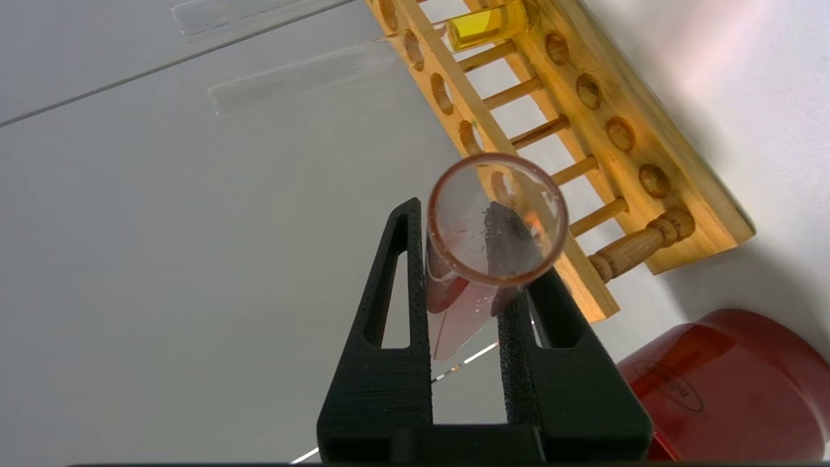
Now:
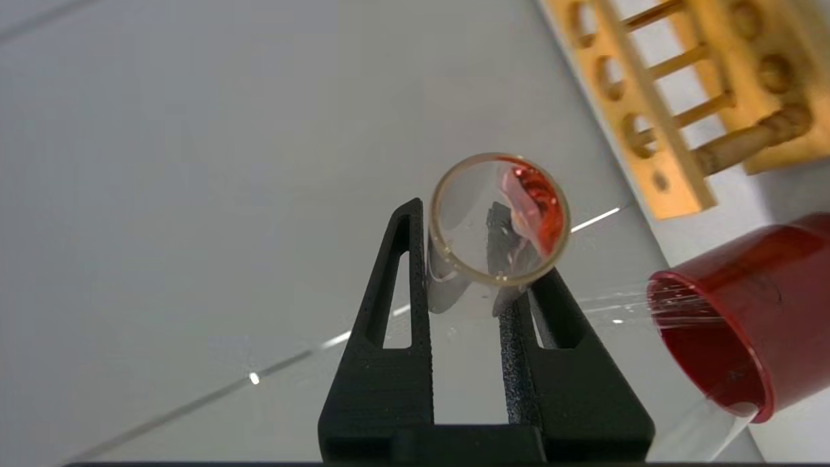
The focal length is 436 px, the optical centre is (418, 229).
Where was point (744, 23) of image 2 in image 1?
[619, 137]
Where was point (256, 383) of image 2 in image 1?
out of view
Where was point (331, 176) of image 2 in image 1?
[249, 296]
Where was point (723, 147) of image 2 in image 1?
[618, 252]
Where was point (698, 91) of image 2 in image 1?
[595, 197]
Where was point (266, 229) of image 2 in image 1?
[172, 360]
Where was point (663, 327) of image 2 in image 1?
hidden
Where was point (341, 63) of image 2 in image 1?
[262, 181]
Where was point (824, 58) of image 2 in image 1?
[689, 167]
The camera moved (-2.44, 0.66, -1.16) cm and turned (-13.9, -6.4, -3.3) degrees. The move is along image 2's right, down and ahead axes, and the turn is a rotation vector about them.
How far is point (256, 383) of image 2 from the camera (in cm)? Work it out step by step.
In image 1: out of view, so can't triangulate
Depth by eye ≈ 40.5 cm
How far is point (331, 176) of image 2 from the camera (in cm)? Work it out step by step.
In image 1: (249, 296)
Lens distortion: small
With the camera's turn undone = (249, 296) rotated by (13.9, 6.4, 3.3) degrees = (303, 181)
Shift in x = 303 - 331 = -28 px
Pixels from centre = 303 - 418 = -115 px
Depth = (focal length * move right - pixels from centre * move ahead) / shift = (436 * (-2.44) - (-115) * (-1.16)) / (-28) = (-1063.84 - 133.4) / (-28) = -1197.24 / (-28) = 42.8 cm
